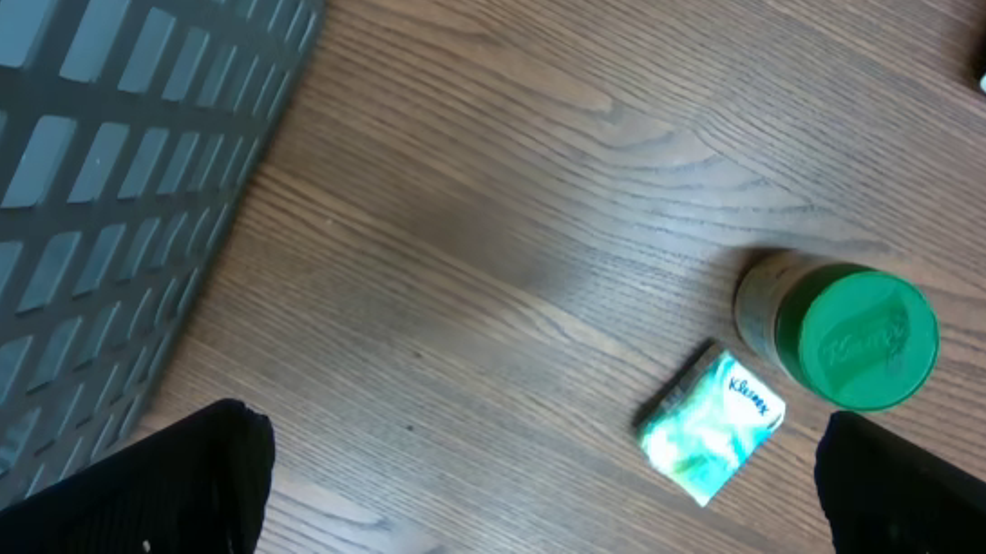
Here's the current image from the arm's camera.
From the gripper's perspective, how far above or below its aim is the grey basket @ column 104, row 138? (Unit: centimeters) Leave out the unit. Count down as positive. -2.1
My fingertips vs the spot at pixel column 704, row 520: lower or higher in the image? higher
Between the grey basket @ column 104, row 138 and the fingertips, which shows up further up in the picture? the grey basket @ column 104, row 138
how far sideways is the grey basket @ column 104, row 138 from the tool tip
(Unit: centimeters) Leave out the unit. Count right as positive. -12.7
